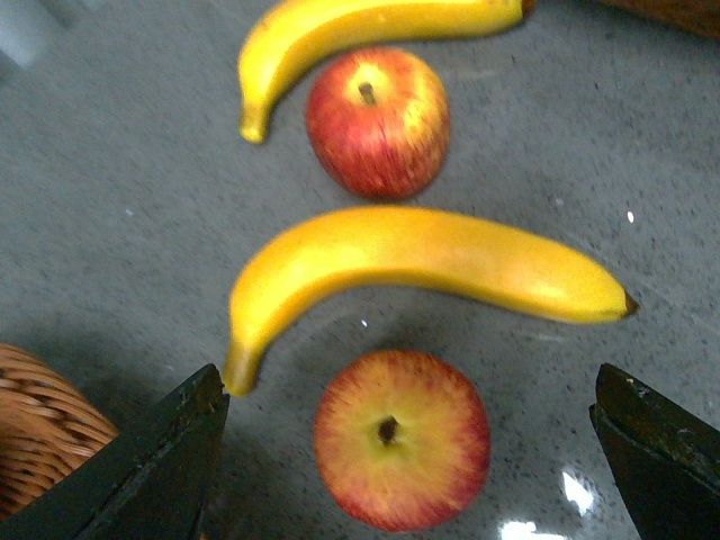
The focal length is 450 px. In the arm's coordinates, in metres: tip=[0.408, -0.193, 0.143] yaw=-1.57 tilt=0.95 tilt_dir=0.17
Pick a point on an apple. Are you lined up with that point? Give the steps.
Apple: at (401, 438)
Going straight down, the gripper lands at: (420, 405)
Error right in the image: about -0.007 m
Error up in the image: about -0.010 m
Image right, in the arm's axes = (cos(yaw), sin(yaw)) = (cos(-1.57), sin(-1.57)) = (0.001, -1.000)
Image up, in the arm's axes = (-sin(yaw), cos(yaw)) = (1.000, 0.001)
Move = error right * image right + error up * image up = -0.007 * (0.001, -1.000) + (-0.010) * (1.000, 0.001) = (-0.010, 0.007) m
Goal = tip + move = (0.408, -0.193) + (-0.010, 0.007) = (0.398, -0.186) m
Distance to move = sqrt((-0.010)^2 + 0.007^2) = 0.012 m
Lined up (within 0.02 m)? 0.012 < 0.02, so yes
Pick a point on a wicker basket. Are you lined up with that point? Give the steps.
Wicker basket: at (53, 430)
Going straight down, the gripper lands at: (420, 405)
Error right in the image: about -0.143 m
Error up in the image: about -0.009 m
Image right, in the arm's axes = (cos(yaw), sin(yaw)) = (cos(-1.57), sin(-1.57)) = (0.001, -1.000)
Image up, in the arm's axes = (-sin(yaw), cos(yaw)) = (1.000, 0.001)
Move = error right * image right + error up * image up = -0.143 * (0.001, -1.000) + (-0.009) * (1.000, 0.001) = (-0.009, 0.143) m
Goal = tip + move = (0.408, -0.193) + (-0.009, 0.143) = (0.399, -0.050) m
Distance to move = sqrt((-0.009)^2 + 0.143^2) = 0.143 m
Lined up (within 0.02 m)? 0.143 >= 0.02, so no
